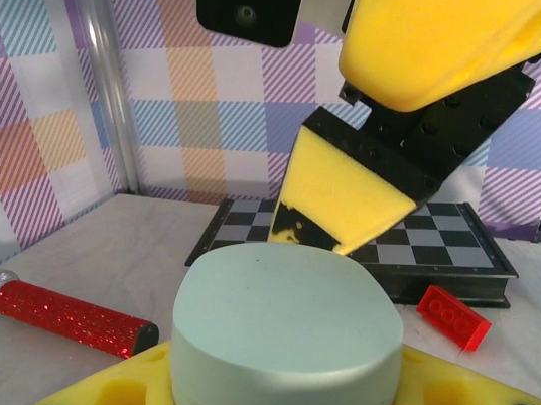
Where, right or left, would the red glittery cylinder seen at x=120, y=334 be in a top-bottom flipped copy of the picture?
=> Left.
From the camera's viewpoint, on which side of the red toy brick seen at x=442, y=310 is the red glittery cylinder seen at x=120, y=334 located: left or right?
=> Left.
